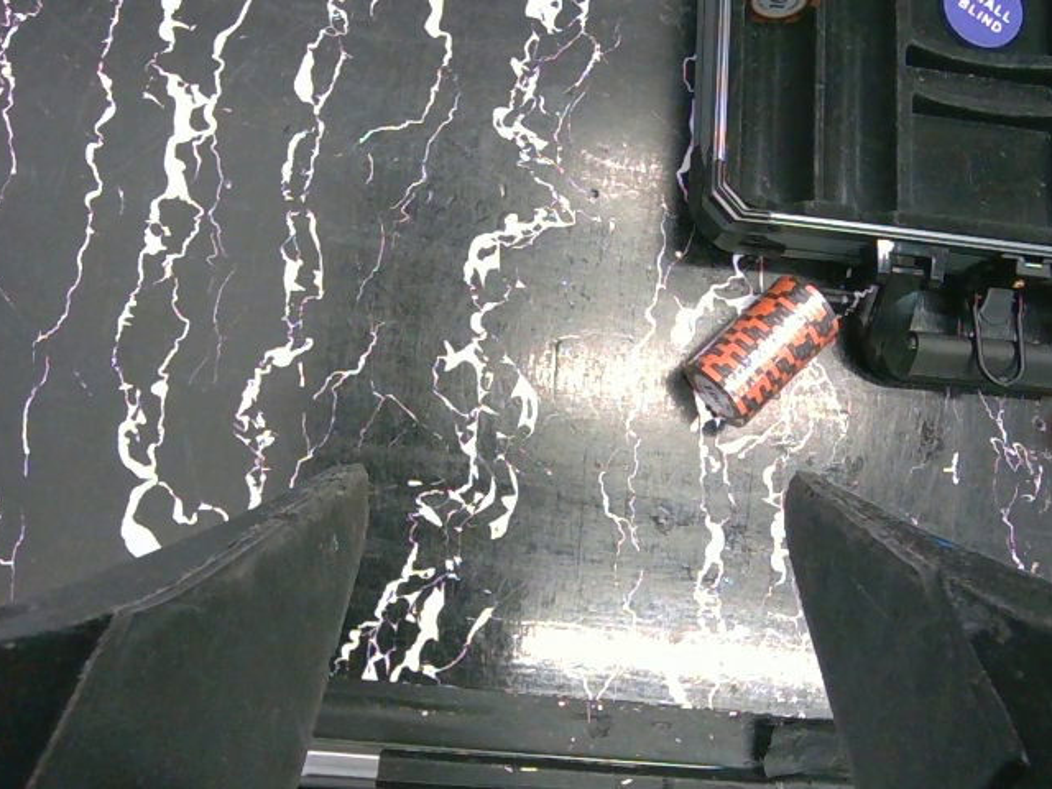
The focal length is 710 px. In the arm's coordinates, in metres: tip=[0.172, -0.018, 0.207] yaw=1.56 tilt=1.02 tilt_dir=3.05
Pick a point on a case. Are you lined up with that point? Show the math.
Case: pixel (1029, 171)
Where the gripper would land if lowered straight down: (523, 493)
Gap right in the image ≈ 0.273 m
Gap up in the image ≈ 0.176 m
Image right, in the arm's axes = (cos(yaw), sin(yaw)) = (cos(1.56), sin(1.56)) = (0.011, 1.000)
Image up, in the arm's axes = (-sin(yaw), cos(yaw)) = (-1.000, 0.011)
Move = gap right × image right + gap up × image up = 0.273 × (0.011, 1.000) + 0.176 × (-1.000, 0.011) = (-0.173, 0.275) m
Goal = tip + move = (0.172, -0.018) + (-0.173, 0.275) = (-0.001, 0.257) m
Distance to move = √((-0.173)² + 0.275²) = 0.325 m
Lined up (within 0.02 m)? 0.325 ≥ 0.02, so no
